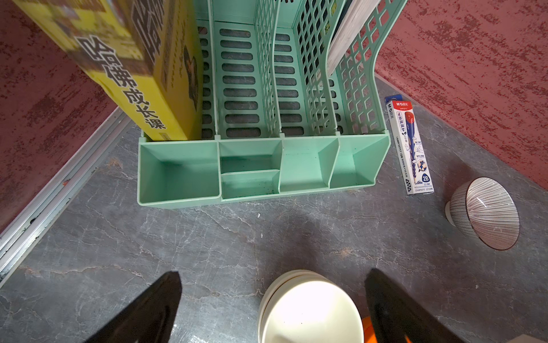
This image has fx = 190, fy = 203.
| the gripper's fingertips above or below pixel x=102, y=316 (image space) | Above. |
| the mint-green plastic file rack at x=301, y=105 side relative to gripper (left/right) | Right. |
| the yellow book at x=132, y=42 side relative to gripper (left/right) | Left. |
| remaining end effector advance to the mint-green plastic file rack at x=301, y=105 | 31.1 centimeters. |
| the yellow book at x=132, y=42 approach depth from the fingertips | 5.9 centimeters. |
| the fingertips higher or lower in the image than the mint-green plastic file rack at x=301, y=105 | Lower. |
